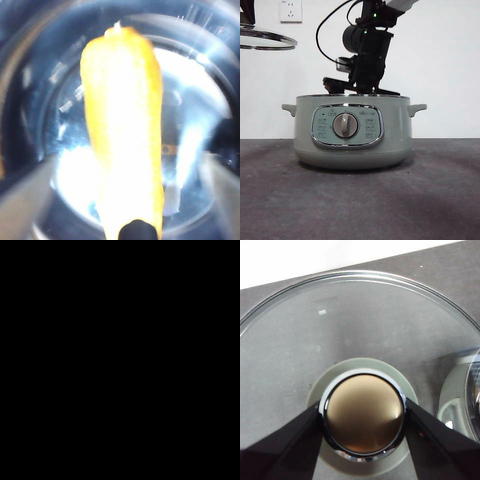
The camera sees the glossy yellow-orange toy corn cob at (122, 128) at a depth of 0.102 m.
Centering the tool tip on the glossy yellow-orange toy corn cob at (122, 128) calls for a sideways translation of 0.005 m left.
